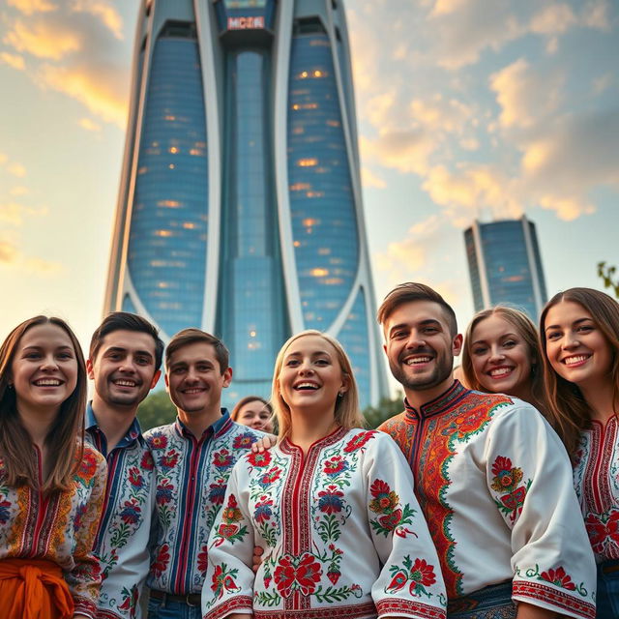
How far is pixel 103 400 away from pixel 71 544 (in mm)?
877

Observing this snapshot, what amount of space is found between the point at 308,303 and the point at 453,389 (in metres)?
71.9

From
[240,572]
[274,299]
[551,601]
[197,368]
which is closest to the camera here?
[551,601]

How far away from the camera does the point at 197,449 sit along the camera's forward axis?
3.41m

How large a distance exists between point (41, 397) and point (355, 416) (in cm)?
157

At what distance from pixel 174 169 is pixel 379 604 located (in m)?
82.3

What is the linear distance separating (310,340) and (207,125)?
270 ft

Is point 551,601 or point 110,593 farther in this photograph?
point 110,593

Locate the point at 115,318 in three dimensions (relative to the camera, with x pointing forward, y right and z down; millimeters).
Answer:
(3482, -1180, 56)

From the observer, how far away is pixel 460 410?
280cm

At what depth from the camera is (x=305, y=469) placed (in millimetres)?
2738

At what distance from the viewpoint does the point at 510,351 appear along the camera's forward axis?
133 inches

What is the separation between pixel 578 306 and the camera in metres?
2.95

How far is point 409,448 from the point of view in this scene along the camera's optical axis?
288 centimetres

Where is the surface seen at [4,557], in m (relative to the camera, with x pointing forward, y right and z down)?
(2.52, -1.34, 1.09)

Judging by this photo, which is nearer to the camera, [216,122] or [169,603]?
[169,603]

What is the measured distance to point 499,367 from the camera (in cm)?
338

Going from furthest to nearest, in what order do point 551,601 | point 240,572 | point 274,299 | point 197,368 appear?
1. point 274,299
2. point 197,368
3. point 240,572
4. point 551,601

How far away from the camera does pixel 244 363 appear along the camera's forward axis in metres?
73.6

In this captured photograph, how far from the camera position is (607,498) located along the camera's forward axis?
263 cm

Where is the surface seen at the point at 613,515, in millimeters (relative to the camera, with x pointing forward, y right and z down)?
(2578, 1370, 930)

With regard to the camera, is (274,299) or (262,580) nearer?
(262,580)

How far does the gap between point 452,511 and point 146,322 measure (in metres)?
2.09
